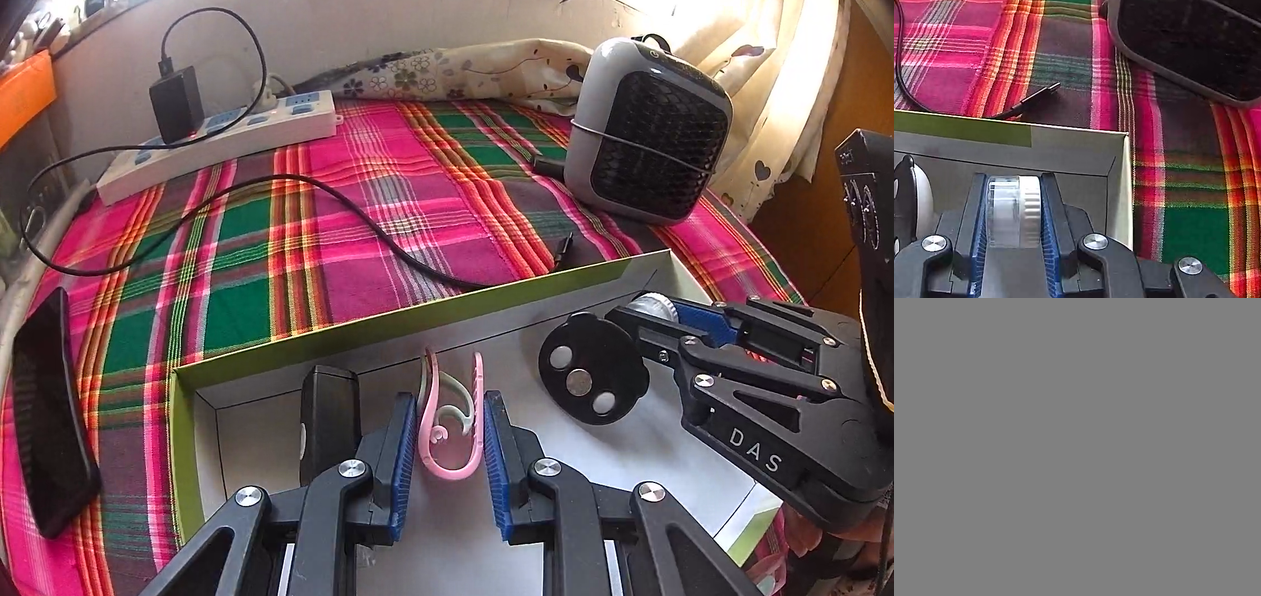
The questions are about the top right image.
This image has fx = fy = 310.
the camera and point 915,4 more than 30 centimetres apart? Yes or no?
no
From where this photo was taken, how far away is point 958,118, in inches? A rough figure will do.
4 inches.
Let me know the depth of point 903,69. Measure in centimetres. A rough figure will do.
That's 17 centimetres.
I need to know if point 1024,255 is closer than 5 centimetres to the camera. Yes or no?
no
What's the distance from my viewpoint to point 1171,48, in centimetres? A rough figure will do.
The depth is 16 centimetres.
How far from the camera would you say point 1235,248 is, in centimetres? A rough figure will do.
Around 13 centimetres.
